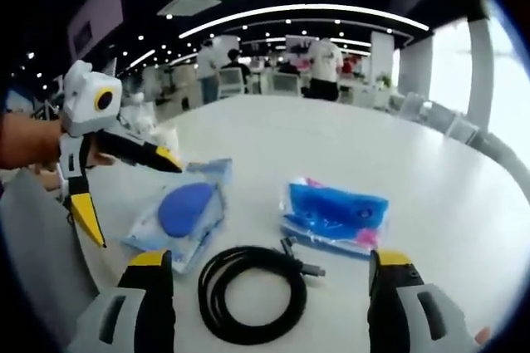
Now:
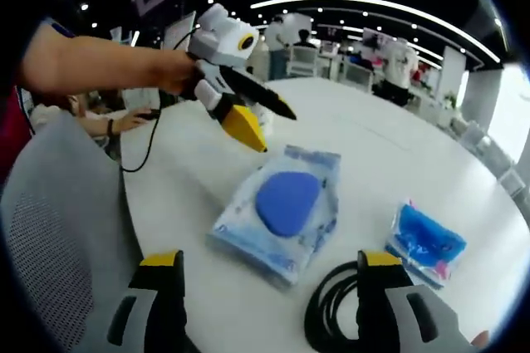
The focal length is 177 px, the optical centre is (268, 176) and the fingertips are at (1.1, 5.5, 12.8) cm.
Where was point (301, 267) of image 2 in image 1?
[188, 258]
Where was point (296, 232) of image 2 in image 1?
[188, 231]
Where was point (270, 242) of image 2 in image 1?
[166, 242]
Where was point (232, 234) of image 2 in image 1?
[139, 241]
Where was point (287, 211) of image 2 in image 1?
[181, 216]
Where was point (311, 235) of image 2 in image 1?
[199, 232]
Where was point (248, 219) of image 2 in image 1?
[152, 228]
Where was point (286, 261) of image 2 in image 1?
[176, 255]
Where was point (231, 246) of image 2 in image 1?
[140, 250]
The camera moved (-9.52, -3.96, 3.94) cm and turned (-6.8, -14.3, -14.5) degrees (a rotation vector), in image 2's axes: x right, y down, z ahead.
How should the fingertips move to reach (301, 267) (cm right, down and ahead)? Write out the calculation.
In image 1: (188, 258)
Lens distortion: too large to triangulate
Estimated depth ≈ 15.6 cm
Right of the camera ≈ 3.3 cm
Down from the camera ≈ 9.0 cm
From the fingertips = (right, down, depth) - fingertips = (3.3, 9.0, 15.6) - (1.1, 5.5, 12.8) = (2.2, 3.5, 2.8) cm
If I closed now, would that point be between the fingertips? no
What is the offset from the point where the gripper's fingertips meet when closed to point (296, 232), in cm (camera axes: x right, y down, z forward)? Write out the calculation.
In image 1: (188, 231)
Lens distortion: too large to triangulate
Estimated depth ≈ 19.2 cm
Right of the camera ≈ 3.2 cm
Down from the camera ≈ 6.4 cm
From the fingertips = (right, down, depth) - fingertips = (3.2, 6.4, 19.2) - (1.1, 5.5, 12.8) = (2.1, 0.9, 6.4) cm
If I closed now, would that point be between the fingertips? no
